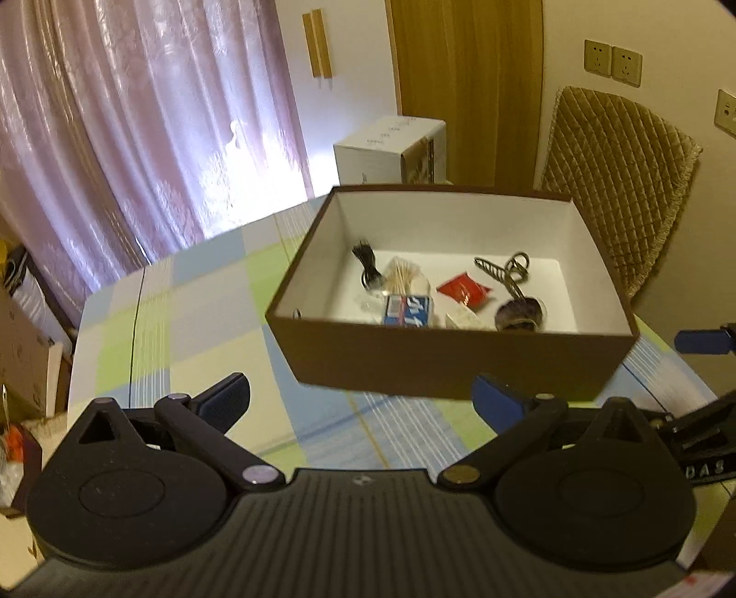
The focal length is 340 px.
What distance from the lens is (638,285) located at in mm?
673

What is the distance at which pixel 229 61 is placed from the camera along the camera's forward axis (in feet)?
3.458

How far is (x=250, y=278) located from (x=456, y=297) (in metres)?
0.320

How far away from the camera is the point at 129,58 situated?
83.3 centimetres

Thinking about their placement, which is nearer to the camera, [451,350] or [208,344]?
[451,350]

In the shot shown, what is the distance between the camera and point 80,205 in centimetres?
100.6

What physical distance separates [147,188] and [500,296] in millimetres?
1387

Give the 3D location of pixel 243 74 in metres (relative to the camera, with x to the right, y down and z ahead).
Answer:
(-0.485, -0.878, 1.112)

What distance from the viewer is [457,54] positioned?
615 millimetres

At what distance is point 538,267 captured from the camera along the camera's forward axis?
18.50 inches

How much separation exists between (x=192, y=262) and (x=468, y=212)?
0.492 meters

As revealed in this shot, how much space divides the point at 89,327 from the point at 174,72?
106.9 cm

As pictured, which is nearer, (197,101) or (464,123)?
(464,123)

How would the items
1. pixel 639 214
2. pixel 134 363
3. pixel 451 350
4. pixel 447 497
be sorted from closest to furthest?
pixel 447 497
pixel 451 350
pixel 134 363
pixel 639 214

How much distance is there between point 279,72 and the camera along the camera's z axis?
1.167 metres

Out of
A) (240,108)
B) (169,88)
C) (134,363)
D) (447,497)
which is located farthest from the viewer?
(240,108)

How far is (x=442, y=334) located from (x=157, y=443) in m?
0.225

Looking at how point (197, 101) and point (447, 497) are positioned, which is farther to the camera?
point (197, 101)

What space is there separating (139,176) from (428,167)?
1.200 metres

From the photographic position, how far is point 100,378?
1.328ft

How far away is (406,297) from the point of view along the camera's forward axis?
1.293 feet

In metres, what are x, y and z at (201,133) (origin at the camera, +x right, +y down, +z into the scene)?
(-0.669, -0.659, 1.187)

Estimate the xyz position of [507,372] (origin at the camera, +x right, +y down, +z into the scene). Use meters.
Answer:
(0.133, 0.073, 0.290)
